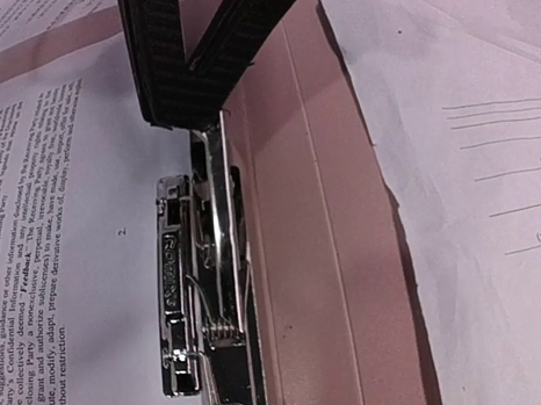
Prompt: Estimate how far the spot at pixel x=74, y=14 lies from the metal clip at pixel x=204, y=288 in the physical scene.
Response: 0.184 m.

Prompt: Tell me the distance from the camera to the metal clip at pixel x=204, y=288.
Response: 0.109 m.

Prompt: Could you figure out which of the spot at pixel x=503, y=326 and the spot at pixel x=74, y=14 is farther away?
Response: The spot at pixel x=74, y=14.

